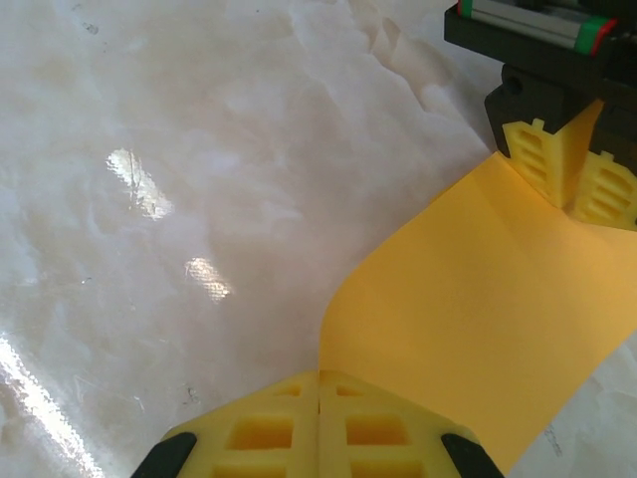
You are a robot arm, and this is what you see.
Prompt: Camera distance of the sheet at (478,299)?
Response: 145 millimeters.

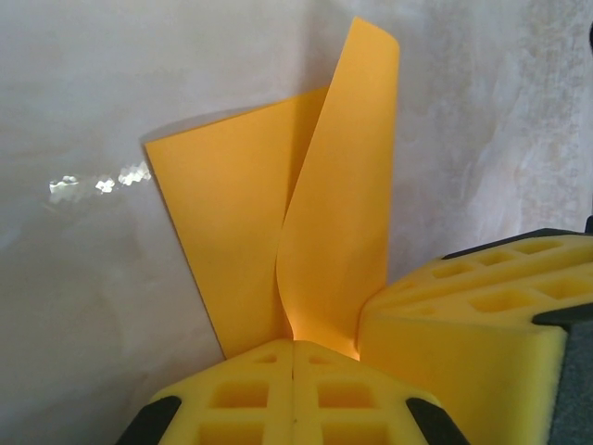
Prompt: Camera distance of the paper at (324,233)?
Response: 99 millimeters.

